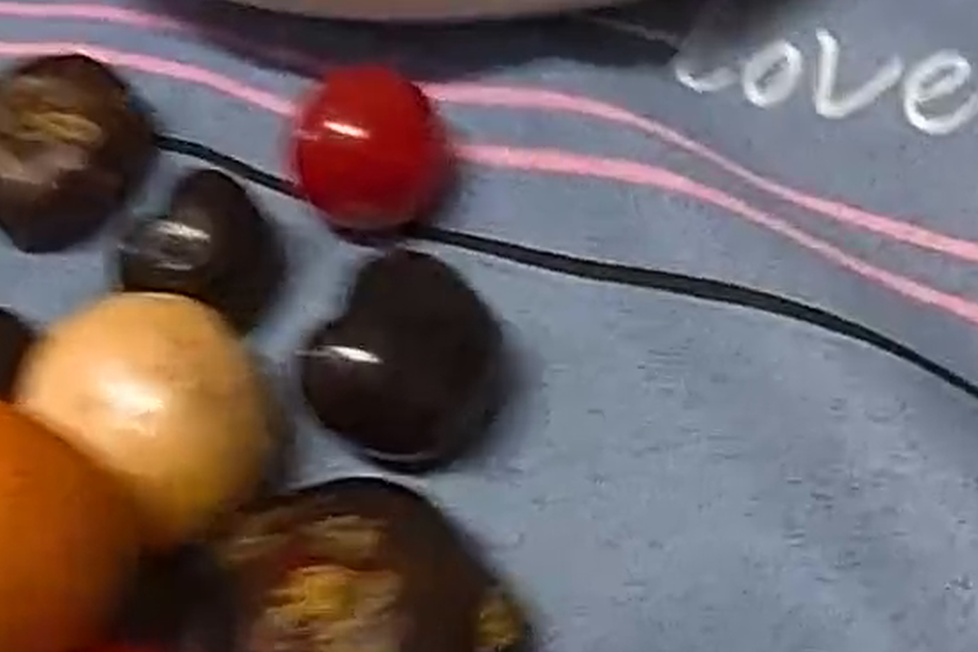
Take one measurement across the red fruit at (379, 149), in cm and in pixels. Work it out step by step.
Actual size ≈ 3.0 cm
Opposite edges: (291, 149), (451, 149)
Size in the image = 451 - 291 = 160 px
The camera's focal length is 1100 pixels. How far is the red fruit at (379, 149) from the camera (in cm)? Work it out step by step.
Depth = focal length × actual size / size in the image = 1100 × 3.0 / 160 = 20.6 cm
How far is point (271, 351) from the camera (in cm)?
20.2
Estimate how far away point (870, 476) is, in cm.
16.5
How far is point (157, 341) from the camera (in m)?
0.17
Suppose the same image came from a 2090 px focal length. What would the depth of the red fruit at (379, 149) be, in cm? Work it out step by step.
Depth = focal length × actual size / size in the image = 2090 × 3.0 / 160 = 39.2 cm
